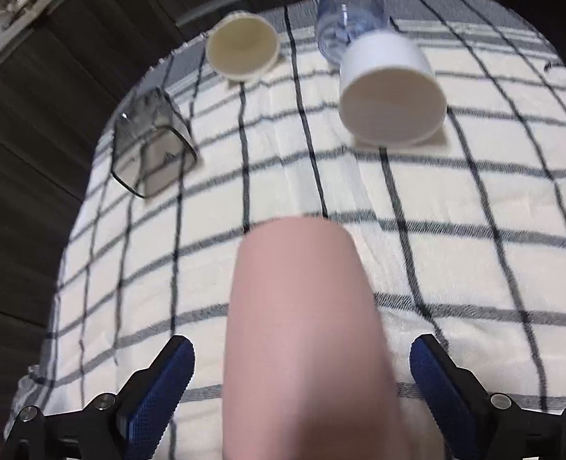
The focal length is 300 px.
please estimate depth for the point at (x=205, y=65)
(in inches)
13.9 inches.

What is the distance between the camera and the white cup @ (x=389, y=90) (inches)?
6.1 inches.

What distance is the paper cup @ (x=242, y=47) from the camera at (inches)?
10.5 inches.

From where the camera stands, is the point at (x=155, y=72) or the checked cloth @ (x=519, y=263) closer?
The checked cloth @ (x=519, y=263).

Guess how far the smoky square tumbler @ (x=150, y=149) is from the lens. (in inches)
11.3 inches.

